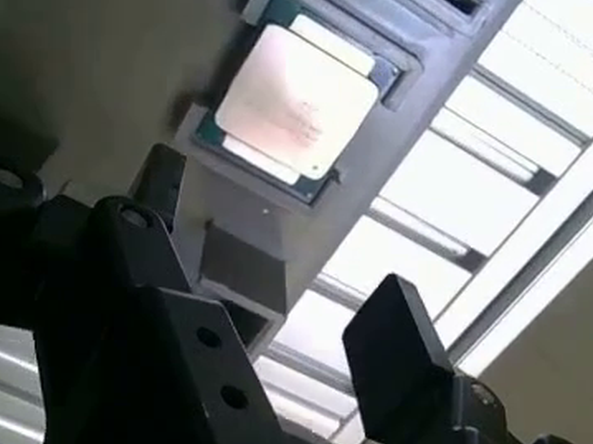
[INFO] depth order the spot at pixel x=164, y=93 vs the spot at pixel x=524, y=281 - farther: The spot at pixel x=524, y=281.
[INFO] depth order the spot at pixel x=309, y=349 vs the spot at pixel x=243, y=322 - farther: The spot at pixel x=309, y=349.
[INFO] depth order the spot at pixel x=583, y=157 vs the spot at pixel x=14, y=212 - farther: The spot at pixel x=583, y=157.
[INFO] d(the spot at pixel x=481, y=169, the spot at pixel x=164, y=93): 118 mm.
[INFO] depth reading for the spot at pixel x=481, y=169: 246 mm.
